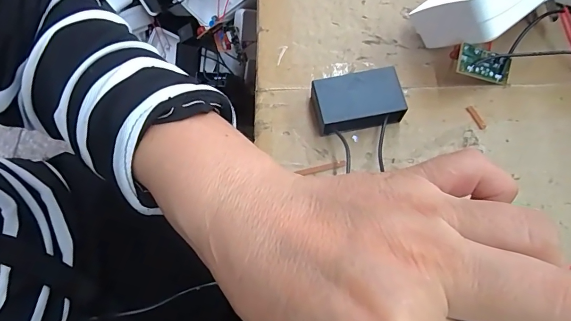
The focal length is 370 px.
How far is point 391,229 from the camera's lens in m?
0.118

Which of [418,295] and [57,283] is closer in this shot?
[418,295]

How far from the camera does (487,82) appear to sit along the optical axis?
0.223 meters

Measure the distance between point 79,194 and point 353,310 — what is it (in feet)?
1.156

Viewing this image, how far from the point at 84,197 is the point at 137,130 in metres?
0.252

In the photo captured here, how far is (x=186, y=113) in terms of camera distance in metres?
0.172

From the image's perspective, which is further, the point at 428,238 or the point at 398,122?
the point at 398,122

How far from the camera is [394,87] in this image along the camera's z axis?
0.676ft

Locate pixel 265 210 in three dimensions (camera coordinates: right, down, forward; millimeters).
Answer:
(-8, 19, 138)

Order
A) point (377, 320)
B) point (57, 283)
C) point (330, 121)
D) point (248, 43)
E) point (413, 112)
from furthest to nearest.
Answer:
point (248, 43) → point (57, 283) → point (413, 112) → point (330, 121) → point (377, 320)

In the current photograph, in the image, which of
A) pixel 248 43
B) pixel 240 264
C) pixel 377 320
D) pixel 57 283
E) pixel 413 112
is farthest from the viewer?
pixel 248 43

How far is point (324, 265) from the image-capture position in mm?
116

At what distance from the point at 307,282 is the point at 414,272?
1.27 inches

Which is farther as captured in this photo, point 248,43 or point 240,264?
point 248,43

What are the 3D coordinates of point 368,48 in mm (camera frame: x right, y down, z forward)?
(54, -73, 239)

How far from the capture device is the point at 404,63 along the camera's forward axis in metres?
0.234

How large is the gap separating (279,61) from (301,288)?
0.518ft

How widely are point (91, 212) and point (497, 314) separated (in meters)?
0.362

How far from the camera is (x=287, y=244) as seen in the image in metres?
0.126

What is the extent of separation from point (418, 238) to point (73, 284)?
1.023 feet

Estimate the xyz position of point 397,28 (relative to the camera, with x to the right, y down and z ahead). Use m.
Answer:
(0.073, -0.087, 0.243)

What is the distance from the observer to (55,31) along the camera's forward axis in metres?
0.202

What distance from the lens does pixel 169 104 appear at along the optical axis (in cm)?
16.9
